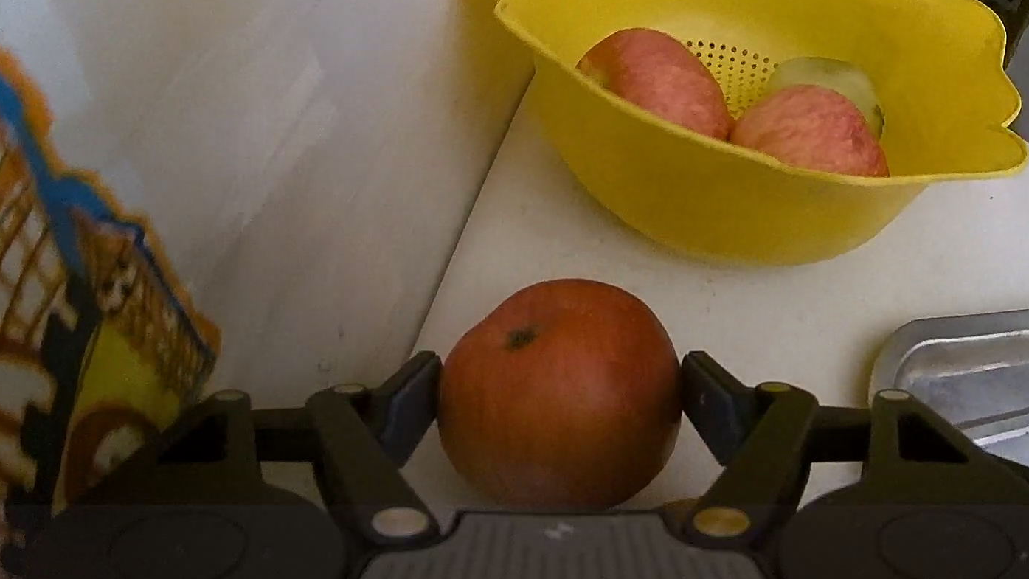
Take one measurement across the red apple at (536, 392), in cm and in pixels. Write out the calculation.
True size ~ 5.9 cm
Edge pixels: (439, 390), (679, 397)
Apparent size = sqrt((679 - 439)**2 + (397 - 390)**2) = 240 px
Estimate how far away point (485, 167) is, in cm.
24.4
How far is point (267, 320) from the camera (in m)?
0.11
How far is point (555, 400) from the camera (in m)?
0.12
